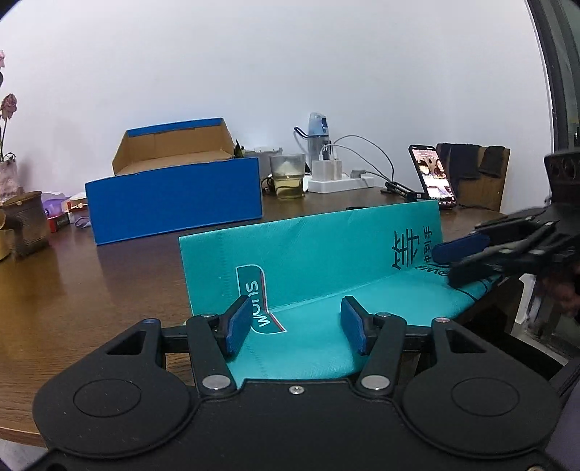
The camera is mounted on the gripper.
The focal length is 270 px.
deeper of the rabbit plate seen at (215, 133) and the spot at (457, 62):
no rabbit plate visible
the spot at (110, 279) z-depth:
243 millimeters
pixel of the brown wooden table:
(91, 290)
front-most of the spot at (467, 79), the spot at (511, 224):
the spot at (511, 224)
